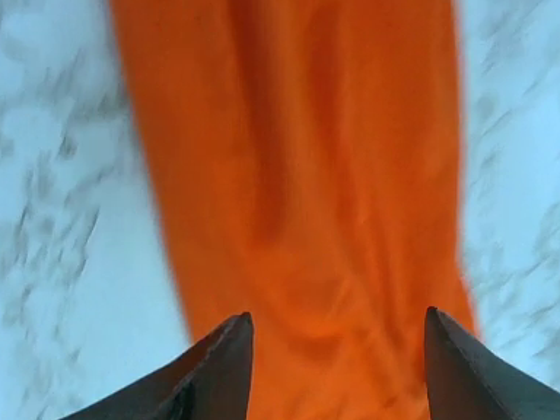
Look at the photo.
- farther target (the point at (223, 107), the point at (349, 387)): The point at (349, 387).
- farther target (the point at (442, 101), the point at (188, 417)): The point at (442, 101).
- farther target (the point at (44, 56), the point at (164, 358)): The point at (164, 358).
- dist the point at (44, 56) to the point at (223, 107): 6.6 cm.
- dist the point at (188, 417) to the point at (442, 101): 23.4 cm.
